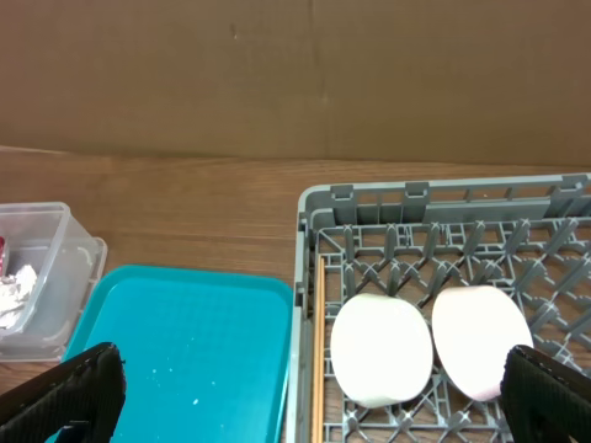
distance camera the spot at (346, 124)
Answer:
Close to 61.2 centimeters.
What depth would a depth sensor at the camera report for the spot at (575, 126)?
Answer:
The spot at (575, 126) sits about 53.6 centimeters away.
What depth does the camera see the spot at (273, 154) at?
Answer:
Close to 70.0 centimeters.
